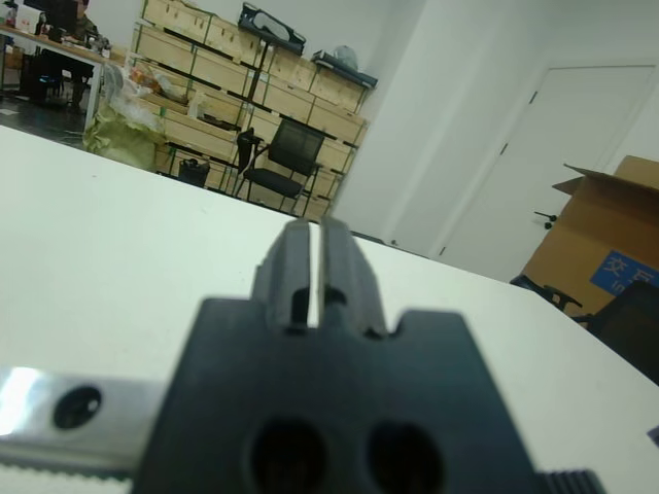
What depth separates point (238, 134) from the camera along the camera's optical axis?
270.5 cm

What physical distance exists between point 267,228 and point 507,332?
444mm

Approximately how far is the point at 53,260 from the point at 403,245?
10.196 ft

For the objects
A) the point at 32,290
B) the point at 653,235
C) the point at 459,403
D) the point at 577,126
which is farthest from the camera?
the point at 577,126

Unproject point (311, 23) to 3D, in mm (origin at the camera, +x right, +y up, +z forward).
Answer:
(2, 2123, 2852)

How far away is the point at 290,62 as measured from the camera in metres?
2.750

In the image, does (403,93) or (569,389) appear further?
(403,93)

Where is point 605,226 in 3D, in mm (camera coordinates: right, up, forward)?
(1571, 114, 1592)

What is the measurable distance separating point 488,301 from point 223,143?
2.570m

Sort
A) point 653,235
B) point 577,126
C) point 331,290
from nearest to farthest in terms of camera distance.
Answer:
point 331,290 < point 653,235 < point 577,126

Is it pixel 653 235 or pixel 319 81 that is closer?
pixel 653 235

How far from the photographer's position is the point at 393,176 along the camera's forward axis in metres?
2.953

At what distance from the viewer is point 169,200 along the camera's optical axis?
48.0 cm

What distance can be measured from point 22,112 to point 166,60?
1.469 meters

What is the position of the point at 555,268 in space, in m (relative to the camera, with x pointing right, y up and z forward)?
(1.465, -0.119, 1.813)

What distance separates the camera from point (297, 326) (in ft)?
0.202

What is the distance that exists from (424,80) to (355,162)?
34.79 inches

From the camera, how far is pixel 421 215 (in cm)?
306.4

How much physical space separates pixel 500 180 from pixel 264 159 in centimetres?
213.4

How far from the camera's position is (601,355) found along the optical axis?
1.893 feet

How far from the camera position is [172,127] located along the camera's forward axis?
2554mm

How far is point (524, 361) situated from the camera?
0.439 metres

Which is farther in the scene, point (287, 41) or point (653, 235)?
point (287, 41)
